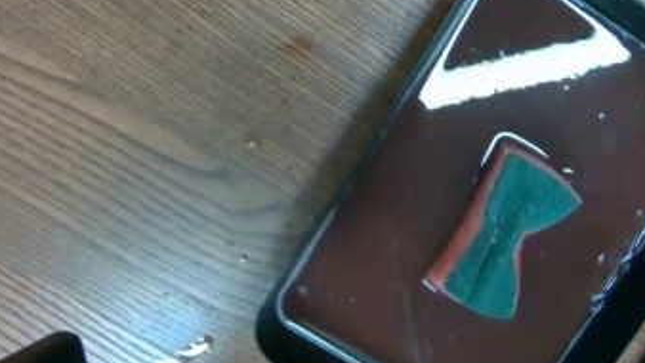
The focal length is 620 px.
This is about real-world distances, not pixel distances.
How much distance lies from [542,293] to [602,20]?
0.543 ft

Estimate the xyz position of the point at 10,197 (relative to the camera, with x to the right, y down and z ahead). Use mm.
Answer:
(-181, 9, 384)

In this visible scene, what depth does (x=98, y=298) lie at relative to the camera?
15.47 inches

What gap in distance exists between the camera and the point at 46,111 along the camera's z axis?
0.37m

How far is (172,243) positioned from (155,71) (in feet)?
0.33

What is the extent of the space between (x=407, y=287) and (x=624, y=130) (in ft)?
0.52

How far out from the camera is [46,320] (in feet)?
1.31

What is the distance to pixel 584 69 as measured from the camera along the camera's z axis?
1.116 ft

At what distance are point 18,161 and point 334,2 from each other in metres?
0.21

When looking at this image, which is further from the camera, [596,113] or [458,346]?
[458,346]

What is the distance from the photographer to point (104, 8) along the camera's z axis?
358 millimetres

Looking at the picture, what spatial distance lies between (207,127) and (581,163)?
8.65 inches

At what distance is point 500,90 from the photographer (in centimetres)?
34.7

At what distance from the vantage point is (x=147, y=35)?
0.36 meters

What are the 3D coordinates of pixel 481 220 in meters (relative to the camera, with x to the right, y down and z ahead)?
(0.095, 0.023, 0.362)

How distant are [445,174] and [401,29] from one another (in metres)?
0.09

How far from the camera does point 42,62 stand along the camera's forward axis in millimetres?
366

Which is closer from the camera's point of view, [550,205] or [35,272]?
[550,205]

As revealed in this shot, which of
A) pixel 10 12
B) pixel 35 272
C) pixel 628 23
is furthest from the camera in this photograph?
pixel 35 272

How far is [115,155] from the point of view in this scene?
1.228ft

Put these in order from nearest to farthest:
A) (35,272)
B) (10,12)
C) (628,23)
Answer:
(628,23)
(10,12)
(35,272)

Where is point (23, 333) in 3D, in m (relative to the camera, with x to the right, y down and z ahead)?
(-0.179, 0.091, 0.401)
